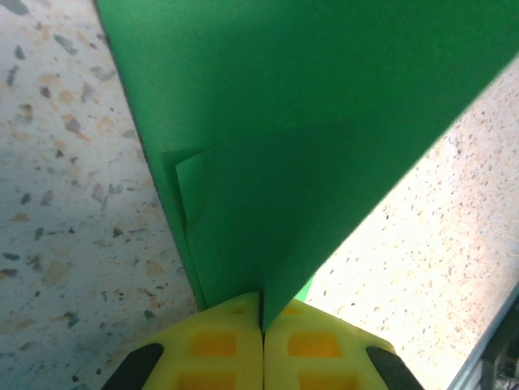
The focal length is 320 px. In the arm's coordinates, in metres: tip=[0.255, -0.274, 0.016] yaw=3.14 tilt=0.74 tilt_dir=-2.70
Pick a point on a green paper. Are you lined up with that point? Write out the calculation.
Green paper: pixel (284, 113)
Where the gripper would land if it went straight down: (250, 302)
Error right in the picture ≈ 0.008 m
Error up in the picture ≈ 0.056 m
Picture right, in the arm's axes = (cos(yaw), sin(yaw)) = (cos(3.14), sin(3.14)) = (-1.000, 0.002)
Picture up, in the arm's axes = (-sin(yaw), cos(yaw)) = (-0.002, -1.000)
Move = error right × picture right + error up × picture up = 0.008 × (-1.000, 0.002) + 0.056 × (-0.002, -1.000) = (-0.008, -0.056) m
Goal = tip + move = (0.255, -0.274) + (-0.008, -0.056) = (0.247, -0.330) m
Length of the move = √((-0.008)² + (-0.056)²) = 0.057 m
Lined up (within 0.02 m)? 0.057 ≥ 0.02, so no
